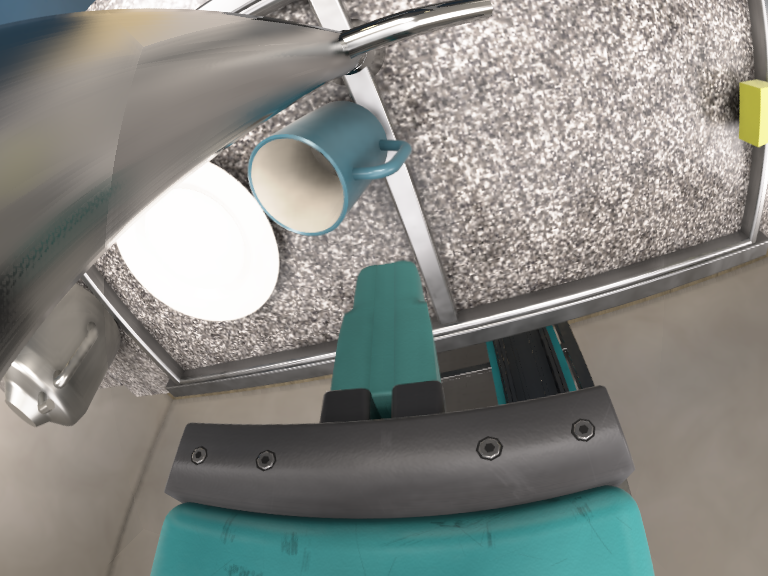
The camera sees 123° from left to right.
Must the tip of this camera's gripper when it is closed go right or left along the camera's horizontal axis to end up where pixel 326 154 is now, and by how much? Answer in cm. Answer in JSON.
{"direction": "left", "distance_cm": 4.8}

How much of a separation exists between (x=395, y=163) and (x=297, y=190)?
4.93 inches

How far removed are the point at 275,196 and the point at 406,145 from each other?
0.440 ft

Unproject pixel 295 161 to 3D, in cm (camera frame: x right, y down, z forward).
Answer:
(-9.4, -13.4, 35.3)

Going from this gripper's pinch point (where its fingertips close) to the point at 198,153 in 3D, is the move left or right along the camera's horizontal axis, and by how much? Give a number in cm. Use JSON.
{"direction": "left", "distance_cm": 3.8}

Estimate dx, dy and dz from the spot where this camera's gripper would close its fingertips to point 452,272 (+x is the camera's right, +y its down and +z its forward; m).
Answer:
(0.089, -0.027, 0.349)

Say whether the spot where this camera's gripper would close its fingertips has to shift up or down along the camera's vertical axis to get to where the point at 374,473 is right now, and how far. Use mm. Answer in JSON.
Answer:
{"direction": "down", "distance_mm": 27}

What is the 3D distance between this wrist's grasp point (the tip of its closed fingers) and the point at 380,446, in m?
0.074

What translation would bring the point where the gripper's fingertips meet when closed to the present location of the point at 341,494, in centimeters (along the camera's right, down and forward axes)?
(-1.2, 3.1, -7.6)

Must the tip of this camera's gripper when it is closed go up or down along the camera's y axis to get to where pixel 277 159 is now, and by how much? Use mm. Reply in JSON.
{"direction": "up", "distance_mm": 132}

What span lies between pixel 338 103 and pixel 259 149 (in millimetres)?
100

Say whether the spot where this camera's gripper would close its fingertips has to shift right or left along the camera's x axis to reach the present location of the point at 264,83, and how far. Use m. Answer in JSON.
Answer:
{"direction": "left", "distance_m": 0.033}

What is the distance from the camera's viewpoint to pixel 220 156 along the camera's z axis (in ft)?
1.261

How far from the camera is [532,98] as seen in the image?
328 mm

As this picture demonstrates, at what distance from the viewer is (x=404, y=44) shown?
0.304m

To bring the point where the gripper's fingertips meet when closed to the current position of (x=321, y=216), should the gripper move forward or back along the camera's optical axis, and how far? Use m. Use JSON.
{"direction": "forward", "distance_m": 0.205}

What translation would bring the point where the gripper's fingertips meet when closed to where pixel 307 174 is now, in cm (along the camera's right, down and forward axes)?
(-8.8, -12.9, 23.6)

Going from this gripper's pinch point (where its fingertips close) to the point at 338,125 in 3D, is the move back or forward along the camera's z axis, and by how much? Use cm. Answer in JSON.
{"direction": "forward", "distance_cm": 15.1}

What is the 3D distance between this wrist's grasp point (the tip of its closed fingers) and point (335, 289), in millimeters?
384

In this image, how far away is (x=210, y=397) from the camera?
7.766 feet
